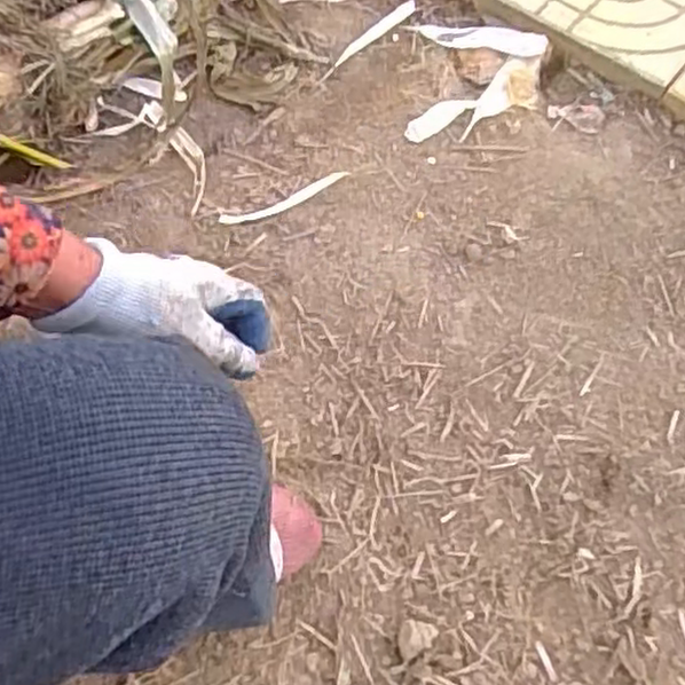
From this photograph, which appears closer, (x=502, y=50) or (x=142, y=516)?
(x=142, y=516)

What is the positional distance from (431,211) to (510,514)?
1.158ft

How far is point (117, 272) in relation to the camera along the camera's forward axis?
0.418 meters

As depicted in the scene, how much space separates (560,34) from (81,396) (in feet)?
3.023

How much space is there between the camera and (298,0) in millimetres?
1053

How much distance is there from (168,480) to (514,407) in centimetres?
54.3

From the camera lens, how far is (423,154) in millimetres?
939

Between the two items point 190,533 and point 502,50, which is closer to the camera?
point 190,533

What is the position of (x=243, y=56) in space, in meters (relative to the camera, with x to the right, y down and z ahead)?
(-0.125, -0.360, 0.975)

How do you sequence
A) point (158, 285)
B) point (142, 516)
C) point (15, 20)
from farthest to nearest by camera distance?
point (15, 20) → point (158, 285) → point (142, 516)

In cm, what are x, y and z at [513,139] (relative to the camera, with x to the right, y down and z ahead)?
(21.3, -25.3, 95.6)

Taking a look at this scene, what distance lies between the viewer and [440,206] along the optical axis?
35.53 inches

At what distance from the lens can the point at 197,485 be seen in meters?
0.294

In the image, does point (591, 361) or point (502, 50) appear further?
point (502, 50)

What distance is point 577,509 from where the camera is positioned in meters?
0.734

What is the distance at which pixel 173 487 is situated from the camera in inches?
11.35

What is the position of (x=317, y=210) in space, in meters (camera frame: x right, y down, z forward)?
(-0.027, -0.150, 0.884)

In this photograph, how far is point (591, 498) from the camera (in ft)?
2.420

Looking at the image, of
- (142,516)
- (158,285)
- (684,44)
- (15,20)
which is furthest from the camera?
(684,44)

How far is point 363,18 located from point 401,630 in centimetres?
76.7

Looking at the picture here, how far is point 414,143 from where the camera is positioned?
94.7cm

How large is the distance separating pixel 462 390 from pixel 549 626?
22.2 centimetres

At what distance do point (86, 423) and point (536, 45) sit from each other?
904mm
